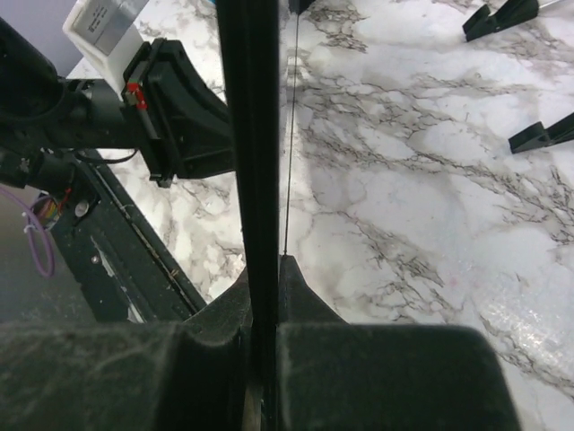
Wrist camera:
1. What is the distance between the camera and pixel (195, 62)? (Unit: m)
0.587m, roughly.
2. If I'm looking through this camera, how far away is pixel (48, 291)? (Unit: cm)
56.5cm, roughly.
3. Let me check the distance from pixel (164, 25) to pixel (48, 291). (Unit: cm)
roughly 51.1cm
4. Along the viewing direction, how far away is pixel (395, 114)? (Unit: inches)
Roughly 16.3in from the viewpoint.
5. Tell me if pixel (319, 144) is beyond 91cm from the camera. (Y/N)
N
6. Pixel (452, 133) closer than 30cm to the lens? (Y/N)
N
